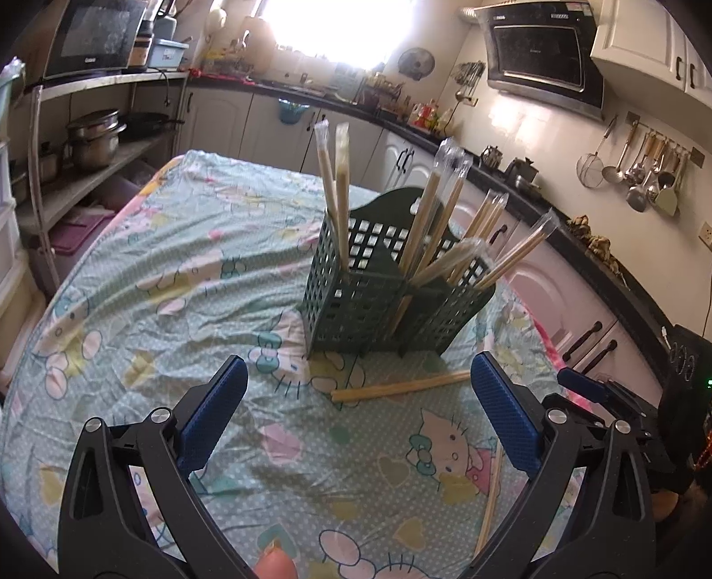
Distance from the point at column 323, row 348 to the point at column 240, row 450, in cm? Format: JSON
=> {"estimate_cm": 12.8}
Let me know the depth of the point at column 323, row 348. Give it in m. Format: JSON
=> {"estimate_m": 0.266}
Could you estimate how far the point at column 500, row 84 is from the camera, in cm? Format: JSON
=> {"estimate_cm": 116.5}
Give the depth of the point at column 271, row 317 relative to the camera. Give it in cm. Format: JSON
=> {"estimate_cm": 27.9}
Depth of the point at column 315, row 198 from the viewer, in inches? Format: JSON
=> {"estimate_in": 21.4}
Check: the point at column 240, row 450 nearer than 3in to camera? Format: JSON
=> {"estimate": false}
